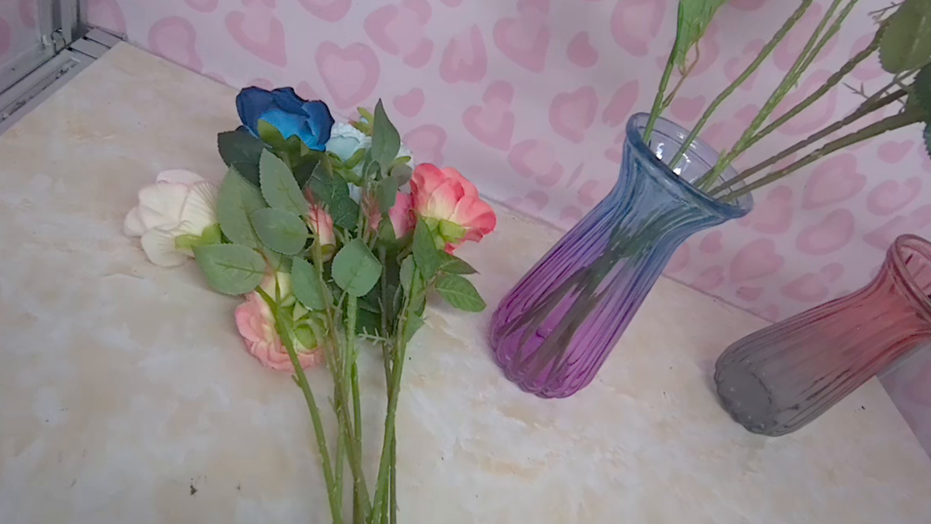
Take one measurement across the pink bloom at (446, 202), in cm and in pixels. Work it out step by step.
Real size ≈ 8.5 cm
Opposite edges: (415, 168), (480, 239)
Size in pixels = sqrt((480 - 415)^2 + (239 - 168)^2) = 96 px
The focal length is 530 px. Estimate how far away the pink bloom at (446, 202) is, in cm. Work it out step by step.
Distance from the camera = focal length * real size / size in pixels = 530 * 8.5 / 96 = 46.9 cm
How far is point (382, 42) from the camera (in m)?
0.59
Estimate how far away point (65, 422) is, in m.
0.31
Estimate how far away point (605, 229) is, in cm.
39.4
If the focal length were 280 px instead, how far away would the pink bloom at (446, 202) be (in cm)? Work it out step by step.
Distance from the camera = focal length * real size / size in pixels = 280 * 8.5 / 96 = 24.8 cm
